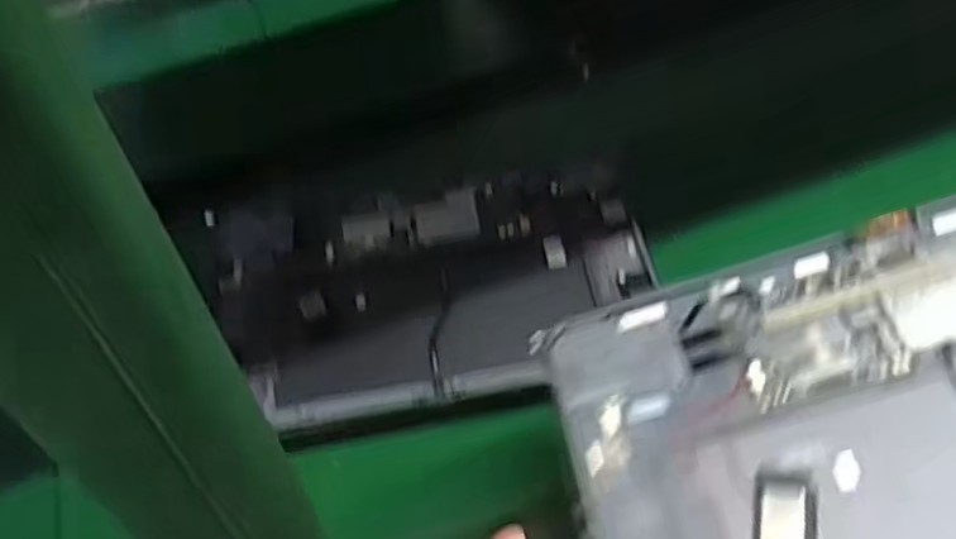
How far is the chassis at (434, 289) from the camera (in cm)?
48.9
